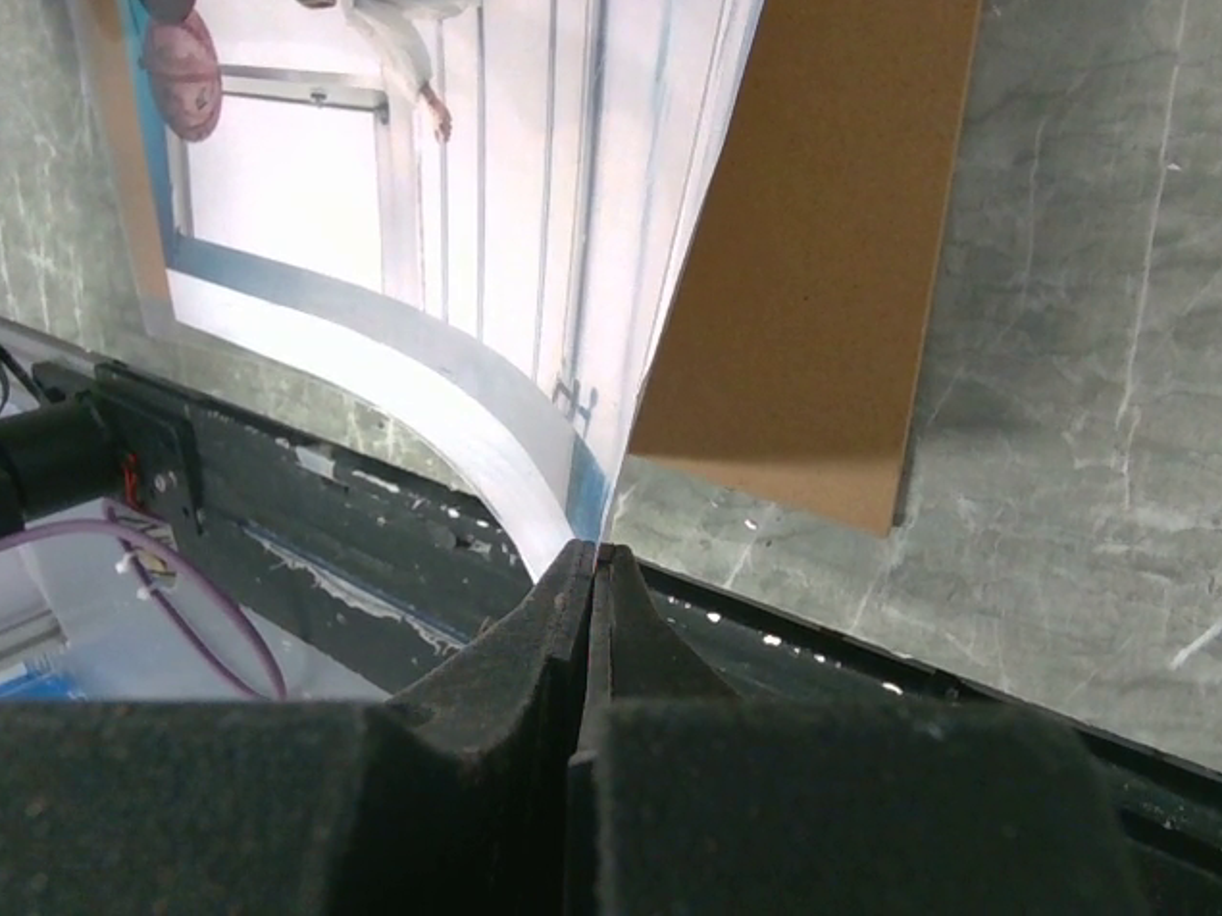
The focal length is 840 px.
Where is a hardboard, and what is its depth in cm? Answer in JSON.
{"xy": [786, 358], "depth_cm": 22.0}
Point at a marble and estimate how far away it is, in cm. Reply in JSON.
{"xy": [1149, 564], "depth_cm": 18.4}
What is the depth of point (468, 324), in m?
0.30
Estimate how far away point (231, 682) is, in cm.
52.3
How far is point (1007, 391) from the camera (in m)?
0.19
